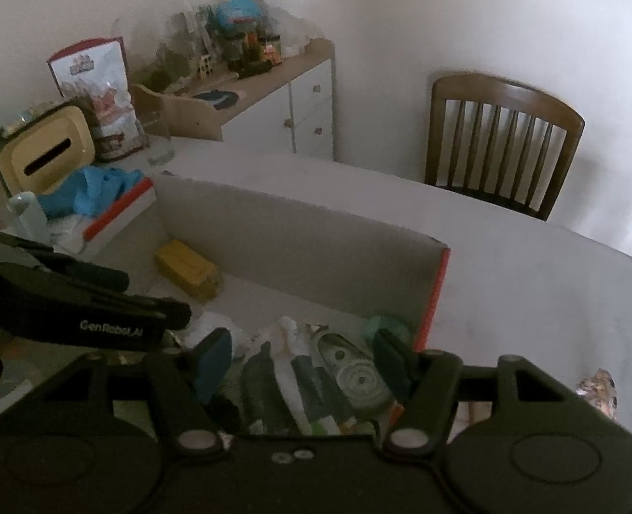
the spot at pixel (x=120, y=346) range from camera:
15 cm
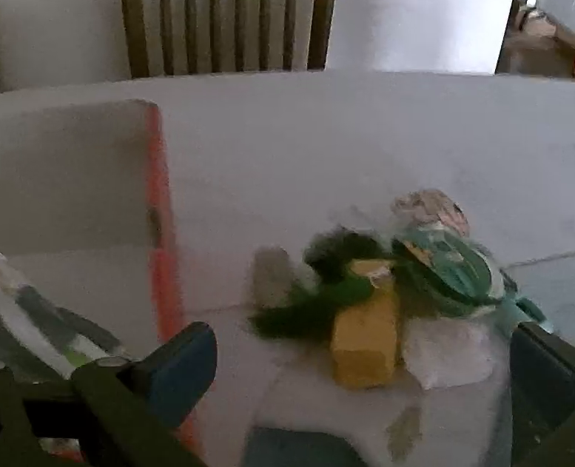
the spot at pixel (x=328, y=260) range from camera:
33 cm
